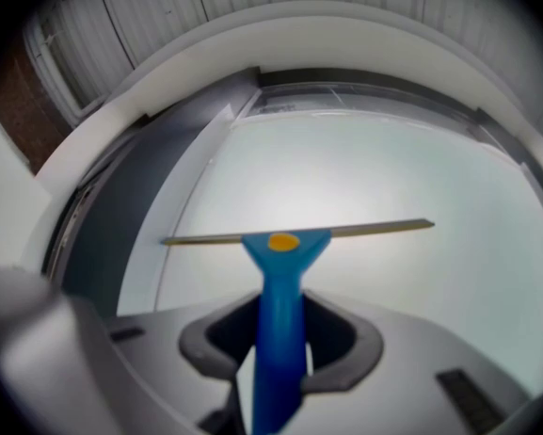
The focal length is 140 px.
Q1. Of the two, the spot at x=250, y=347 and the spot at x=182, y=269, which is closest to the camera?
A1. spot at x=250, y=347

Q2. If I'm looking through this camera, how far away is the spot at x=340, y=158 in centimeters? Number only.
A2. 21.3

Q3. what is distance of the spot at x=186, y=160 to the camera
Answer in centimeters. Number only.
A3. 22.2

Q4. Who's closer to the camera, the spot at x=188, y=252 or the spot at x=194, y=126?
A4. spot at x=188, y=252

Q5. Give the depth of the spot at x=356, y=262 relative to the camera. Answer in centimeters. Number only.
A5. 12.9

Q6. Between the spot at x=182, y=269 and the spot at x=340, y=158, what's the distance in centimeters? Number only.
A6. 29.3

